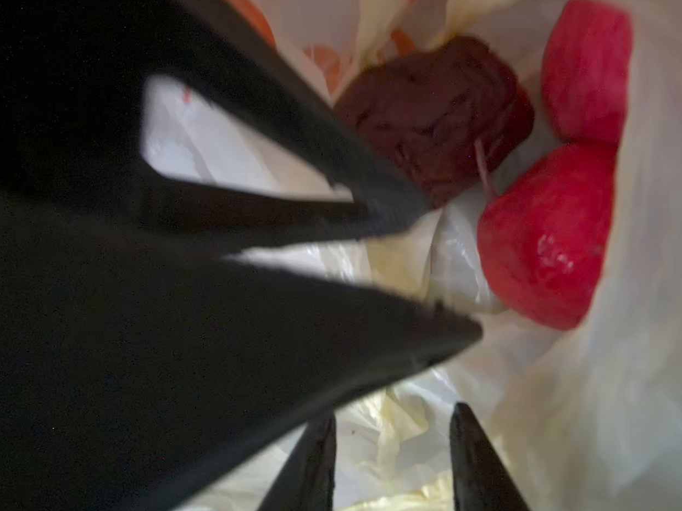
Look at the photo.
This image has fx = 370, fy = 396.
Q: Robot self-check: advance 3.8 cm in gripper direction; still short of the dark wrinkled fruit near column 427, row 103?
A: Yes.
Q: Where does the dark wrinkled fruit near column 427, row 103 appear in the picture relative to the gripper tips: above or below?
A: Above.
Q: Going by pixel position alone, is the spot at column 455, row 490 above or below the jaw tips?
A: Below.
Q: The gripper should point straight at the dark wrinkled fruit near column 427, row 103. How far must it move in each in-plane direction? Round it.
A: Right 1 cm, then up 6 cm.
